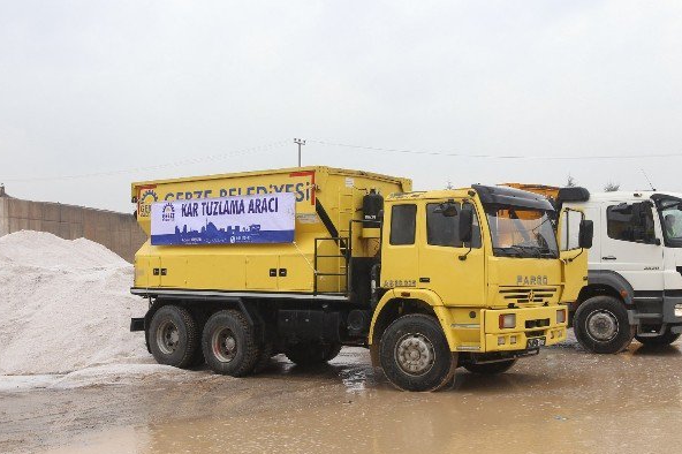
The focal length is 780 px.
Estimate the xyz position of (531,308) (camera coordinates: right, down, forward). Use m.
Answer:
(2.55, 1.09, 10.49)

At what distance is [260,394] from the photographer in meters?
10.8

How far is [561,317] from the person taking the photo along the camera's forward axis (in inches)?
440

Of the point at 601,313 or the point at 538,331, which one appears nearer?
the point at 538,331

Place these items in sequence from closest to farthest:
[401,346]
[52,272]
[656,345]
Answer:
[401,346]
[656,345]
[52,272]

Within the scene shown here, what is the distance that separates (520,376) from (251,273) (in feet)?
14.5

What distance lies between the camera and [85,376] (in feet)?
39.6

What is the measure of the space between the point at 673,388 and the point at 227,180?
7.34m

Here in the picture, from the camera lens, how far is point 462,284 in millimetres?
10019

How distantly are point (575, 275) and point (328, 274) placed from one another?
11.8 ft

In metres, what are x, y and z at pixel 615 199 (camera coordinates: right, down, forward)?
(5.01, -0.49, 14.31)

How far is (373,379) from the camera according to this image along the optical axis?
1185 cm

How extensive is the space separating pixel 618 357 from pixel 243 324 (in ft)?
21.8

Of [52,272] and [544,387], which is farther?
[52,272]

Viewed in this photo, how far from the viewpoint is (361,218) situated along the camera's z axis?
11887 mm

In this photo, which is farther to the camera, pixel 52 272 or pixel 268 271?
pixel 52 272

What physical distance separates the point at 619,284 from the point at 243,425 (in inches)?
321

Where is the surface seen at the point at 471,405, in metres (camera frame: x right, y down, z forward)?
(1.60, 2.17, 9.55)

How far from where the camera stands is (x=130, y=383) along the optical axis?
460 inches

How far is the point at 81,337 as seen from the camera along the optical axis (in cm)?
1557

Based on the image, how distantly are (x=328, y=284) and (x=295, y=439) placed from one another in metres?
3.95

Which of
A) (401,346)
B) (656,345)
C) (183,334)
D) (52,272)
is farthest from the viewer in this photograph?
(52,272)

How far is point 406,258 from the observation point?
415 inches
